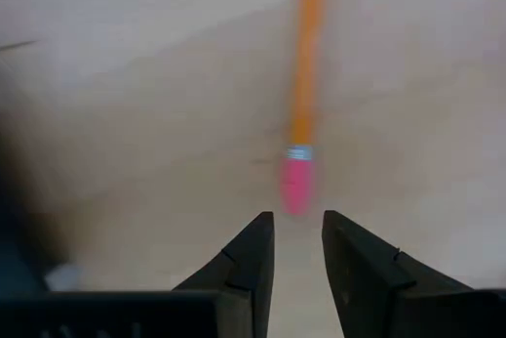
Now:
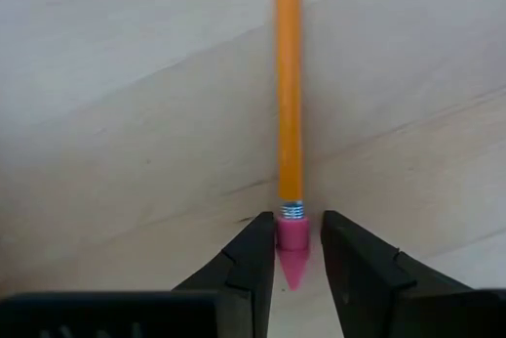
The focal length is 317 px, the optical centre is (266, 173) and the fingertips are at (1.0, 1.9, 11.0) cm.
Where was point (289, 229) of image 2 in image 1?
[299, 166]
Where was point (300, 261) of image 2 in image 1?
[306, 192]
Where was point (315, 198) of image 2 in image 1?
[322, 144]
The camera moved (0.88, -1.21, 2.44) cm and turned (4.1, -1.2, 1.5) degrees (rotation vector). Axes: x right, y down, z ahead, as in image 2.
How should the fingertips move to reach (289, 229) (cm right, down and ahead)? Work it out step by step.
Same point in image 1: (299, 166)
Lens distortion: small
With the camera's turn undone = (299, 166) rotated by (-4.1, 1.2, -1.5) degrees = (306, 188)
Disparity in y = 188 − 229 = -41 px
Pixels from centre = 188 − 173 = 15 px
Depth = (focal length × move down − pixels from centre × move ahead) ÷ disparity = (317 × (-1.21) − 15 × 2.44) ÷ (-41) = (-383.57 − 36.6) ÷ (-41) = -420.17 ÷ (-41) = 10.2 cm
Right of the camera = (x − centre x) × depth ÷ focal length = (289 − 266) × 10.2 ÷ 317 = 0.7 cm
Down from the camera = (y − centre y) × depth ÷ focal length = (229 − 173) × 10.2 ÷ 317 = 1.8 cm
Offset = (right, down, depth) − fingertips = (0.7, 1.8, 10.2) − (1.0, 1.9, 11.0) = (-0.3, -0.1, -0.8) cm
Would closing now pinch that exact spot? yes
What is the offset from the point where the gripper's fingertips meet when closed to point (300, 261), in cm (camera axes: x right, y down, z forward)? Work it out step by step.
Same point in image 1: (306, 192)
Lens distortion: small
With the camera's turn undone = (306, 192) rotated by (-4.1, 1.2, -1.5) degrees = (314, 214)
Disparity in y = 214 − 261 = -47 px
Pixels from centre = 214 − 173 = 41 px
Depth = (focal length × move down − pixels from centre × move ahead) ÷ disparity = (317 × (-1.21) − 41 × 2.44) ÷ (-47) = (-383.57 − 100.04) ÷ (-47) = -483.61 ÷ (-47) = 10.3 cm
Right of the camera = (x − centre x) × depth ÷ focal length = (300 − 266) × 10.3 ÷ 317 = 1.1 cm
Down from the camera = (y − centre y) × depth ÷ focal length = (261 − 173) × 10.3 ÷ 317 = 2.9 cm
Offset = (right, down, depth) − fingertips = (1.1, 2.9, 10.3) − (1.0, 1.9, 11.0) = (0.1, 1.0, -0.7) cm
Would closing now pinch that exact spot? yes
